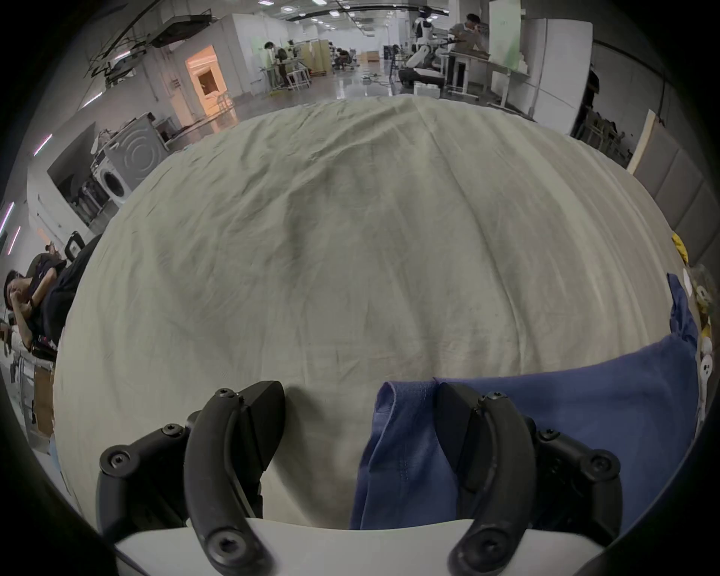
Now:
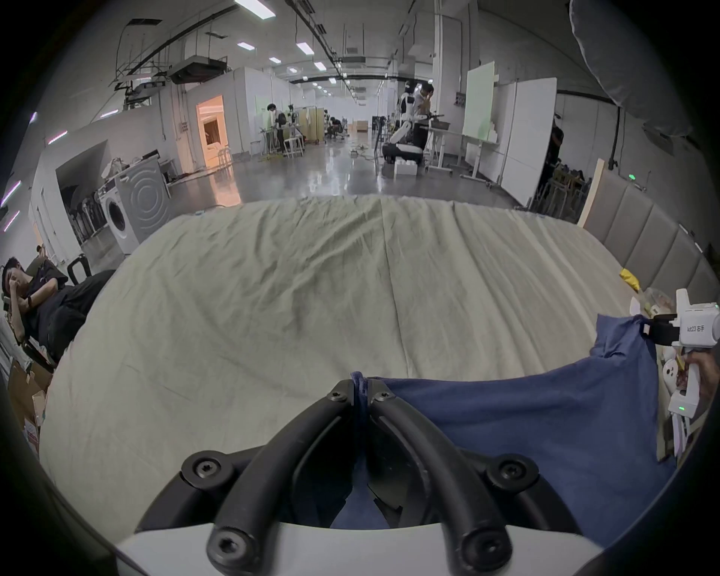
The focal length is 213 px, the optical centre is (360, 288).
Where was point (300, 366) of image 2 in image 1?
[297, 334]
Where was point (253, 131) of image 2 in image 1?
[252, 71]
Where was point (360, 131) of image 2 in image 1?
[371, 61]
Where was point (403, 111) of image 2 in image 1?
[419, 36]
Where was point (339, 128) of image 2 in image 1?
[347, 59]
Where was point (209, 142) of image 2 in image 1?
[207, 92]
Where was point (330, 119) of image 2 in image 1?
[336, 51]
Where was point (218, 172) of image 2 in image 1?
[219, 117]
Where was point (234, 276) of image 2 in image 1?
[209, 194]
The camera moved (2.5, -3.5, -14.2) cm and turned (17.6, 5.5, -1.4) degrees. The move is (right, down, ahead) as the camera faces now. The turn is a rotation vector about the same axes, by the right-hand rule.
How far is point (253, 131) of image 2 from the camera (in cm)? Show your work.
In image 1: (252, 71)
Lens distortion: too large to triangulate
Depth ≈ 450.8 cm
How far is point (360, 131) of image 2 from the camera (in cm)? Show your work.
In image 1: (371, 61)
Lens distortion: too large to triangulate
Depth ≈ 531.7 cm
